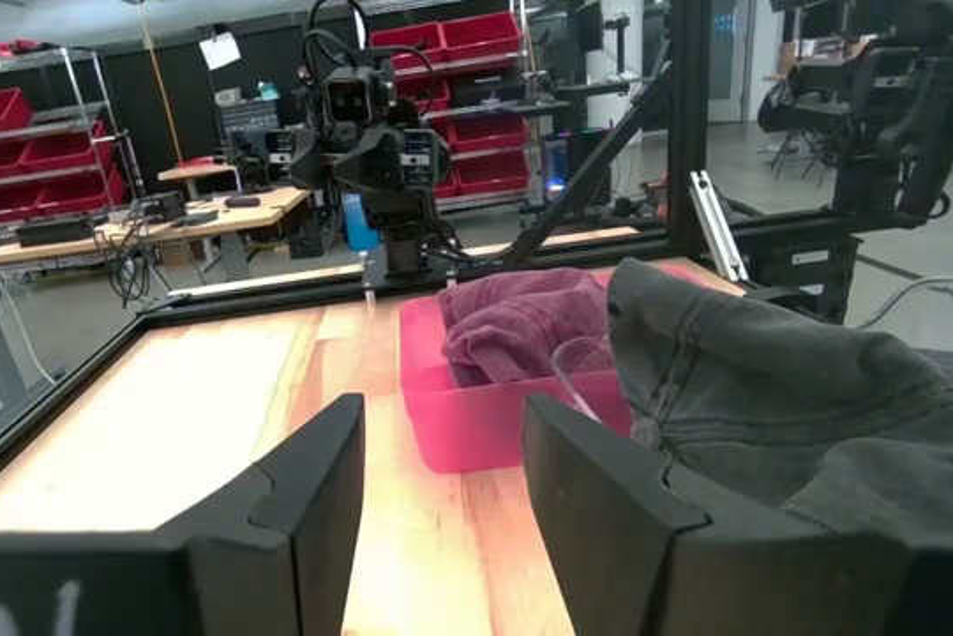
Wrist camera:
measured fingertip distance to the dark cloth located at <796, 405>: 9 inches
